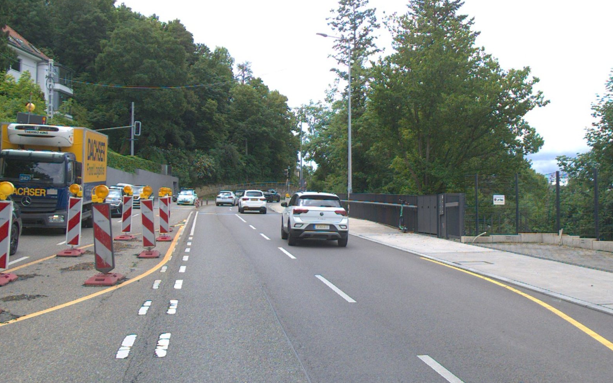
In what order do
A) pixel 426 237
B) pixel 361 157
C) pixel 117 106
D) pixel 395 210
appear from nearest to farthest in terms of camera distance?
pixel 426 237
pixel 395 210
pixel 361 157
pixel 117 106

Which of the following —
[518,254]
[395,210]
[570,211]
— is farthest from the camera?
[395,210]

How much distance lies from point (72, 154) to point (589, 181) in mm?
17483

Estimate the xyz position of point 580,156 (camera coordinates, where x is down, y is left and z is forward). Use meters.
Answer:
(-1.15, -9.38, 21.25)

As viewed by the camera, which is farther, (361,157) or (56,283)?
(361,157)

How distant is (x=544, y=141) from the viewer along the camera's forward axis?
2446 centimetres

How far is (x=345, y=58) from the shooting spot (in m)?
50.1

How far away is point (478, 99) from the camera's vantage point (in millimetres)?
24807

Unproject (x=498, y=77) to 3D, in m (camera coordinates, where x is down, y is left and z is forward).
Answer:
(-4.40, -7.77, 25.19)

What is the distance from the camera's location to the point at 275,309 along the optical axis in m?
8.28

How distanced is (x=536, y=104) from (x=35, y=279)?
18.9 metres

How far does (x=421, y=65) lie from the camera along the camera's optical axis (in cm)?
2459

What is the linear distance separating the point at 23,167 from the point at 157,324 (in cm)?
1554

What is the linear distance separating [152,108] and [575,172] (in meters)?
64.7

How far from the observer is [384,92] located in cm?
2625

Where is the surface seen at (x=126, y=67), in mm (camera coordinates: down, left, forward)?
(-14499, 21972, 77479)

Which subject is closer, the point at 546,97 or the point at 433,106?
the point at 546,97

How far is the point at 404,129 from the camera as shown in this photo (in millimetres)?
29668

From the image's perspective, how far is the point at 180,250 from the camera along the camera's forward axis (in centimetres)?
1639

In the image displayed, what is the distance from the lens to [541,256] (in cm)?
1573

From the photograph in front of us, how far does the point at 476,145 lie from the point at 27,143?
17.3 meters

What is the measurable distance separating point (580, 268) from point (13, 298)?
10.8 metres

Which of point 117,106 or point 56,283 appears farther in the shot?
point 117,106
